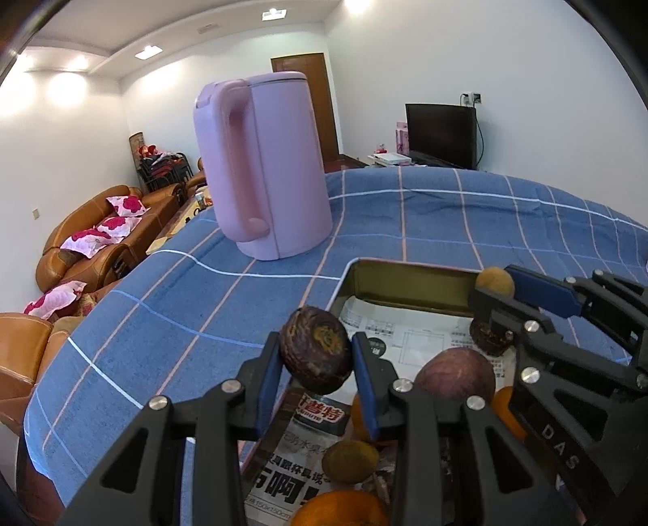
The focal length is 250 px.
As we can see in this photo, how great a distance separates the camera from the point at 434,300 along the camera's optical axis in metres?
0.19

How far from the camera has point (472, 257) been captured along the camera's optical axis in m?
0.24

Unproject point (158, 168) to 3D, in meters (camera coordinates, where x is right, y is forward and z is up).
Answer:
(-2.356, 2.872, 1.602)

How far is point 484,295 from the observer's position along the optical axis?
0.10m

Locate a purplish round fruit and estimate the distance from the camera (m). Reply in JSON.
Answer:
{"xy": [456, 374], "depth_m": 0.098}

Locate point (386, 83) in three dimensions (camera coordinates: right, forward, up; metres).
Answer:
(0.728, 1.917, 2.008)

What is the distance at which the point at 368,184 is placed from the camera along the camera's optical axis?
0.35 metres

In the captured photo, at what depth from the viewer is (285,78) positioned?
0.19m

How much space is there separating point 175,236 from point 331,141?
163.86 inches

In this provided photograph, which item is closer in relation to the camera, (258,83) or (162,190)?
(258,83)

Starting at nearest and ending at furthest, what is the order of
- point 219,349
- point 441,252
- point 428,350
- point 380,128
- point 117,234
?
point 428,350
point 219,349
point 441,252
point 117,234
point 380,128

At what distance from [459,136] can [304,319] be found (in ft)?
5.59

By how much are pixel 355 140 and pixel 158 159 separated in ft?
9.71

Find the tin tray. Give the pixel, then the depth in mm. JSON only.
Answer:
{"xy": [405, 279], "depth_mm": 188}

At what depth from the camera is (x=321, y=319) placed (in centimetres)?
11.4

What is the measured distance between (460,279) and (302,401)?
14.1 cm

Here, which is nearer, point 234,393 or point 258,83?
point 234,393

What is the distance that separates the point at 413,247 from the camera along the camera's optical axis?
27.1 centimetres

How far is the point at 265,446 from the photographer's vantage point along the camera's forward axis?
10.3 centimetres
